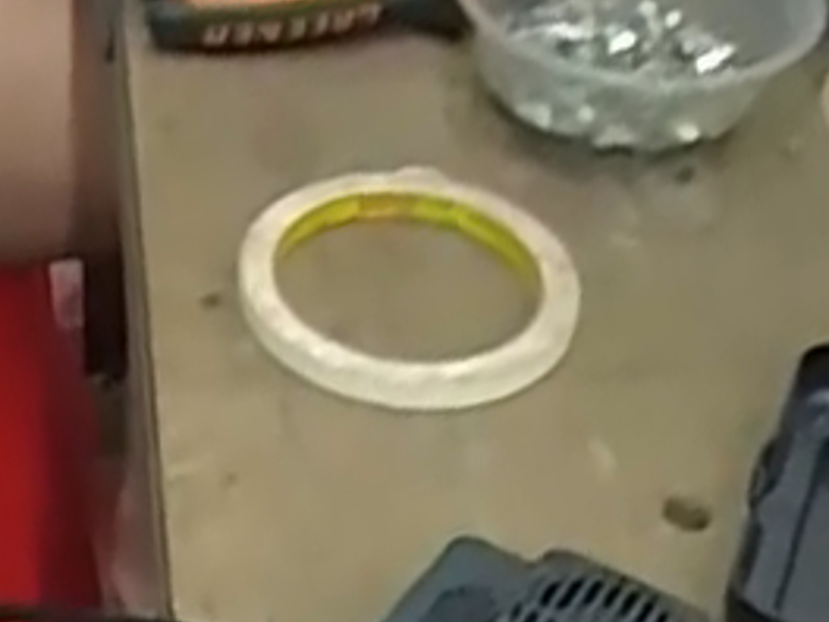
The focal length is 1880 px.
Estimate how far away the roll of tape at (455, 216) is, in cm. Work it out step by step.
Edges: (238, 289), (581, 289)
True size ≈ 10.0 cm
Apparent size = 581 − 238 = 343 px
Depth = focal length × true size ÷ apparent size = 1880 × 10.0 ÷ 343 = 54.8 cm
